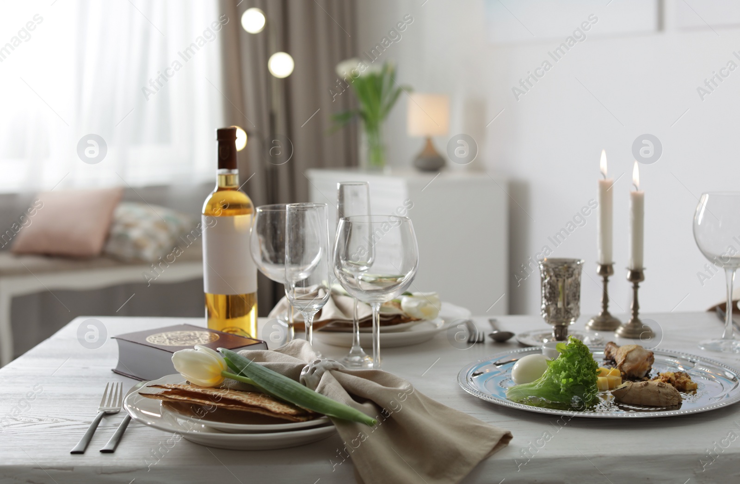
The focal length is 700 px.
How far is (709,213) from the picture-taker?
1083mm

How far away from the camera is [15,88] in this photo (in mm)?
3424

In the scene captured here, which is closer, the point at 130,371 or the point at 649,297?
the point at 130,371

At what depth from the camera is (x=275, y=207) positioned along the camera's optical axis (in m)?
1.09

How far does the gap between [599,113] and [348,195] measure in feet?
5.22

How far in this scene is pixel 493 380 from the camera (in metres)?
0.93

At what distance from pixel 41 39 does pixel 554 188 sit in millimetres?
2577

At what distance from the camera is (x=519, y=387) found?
0.86 meters

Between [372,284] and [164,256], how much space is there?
2685 millimetres

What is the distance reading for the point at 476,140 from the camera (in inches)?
129

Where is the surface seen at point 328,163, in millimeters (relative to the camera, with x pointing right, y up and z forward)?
(-245, 465, 4125)

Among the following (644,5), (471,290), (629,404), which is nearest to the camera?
(629,404)

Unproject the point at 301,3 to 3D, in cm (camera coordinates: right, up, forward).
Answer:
(-39, 135, 394)

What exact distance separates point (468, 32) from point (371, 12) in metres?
0.98

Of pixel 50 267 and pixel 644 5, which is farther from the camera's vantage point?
pixel 50 267

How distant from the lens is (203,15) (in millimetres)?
3801

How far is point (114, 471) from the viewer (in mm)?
711

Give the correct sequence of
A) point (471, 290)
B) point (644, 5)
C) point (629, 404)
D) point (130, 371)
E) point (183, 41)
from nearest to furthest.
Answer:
1. point (629, 404)
2. point (130, 371)
3. point (644, 5)
4. point (471, 290)
5. point (183, 41)

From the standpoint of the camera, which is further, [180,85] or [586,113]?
[180,85]

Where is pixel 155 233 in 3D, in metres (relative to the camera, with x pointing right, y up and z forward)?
(-1.03, 0.04, 3.37)

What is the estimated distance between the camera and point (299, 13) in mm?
3934

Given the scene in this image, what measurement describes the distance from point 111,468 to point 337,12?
3.70 metres

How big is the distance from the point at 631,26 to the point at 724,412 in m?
1.78
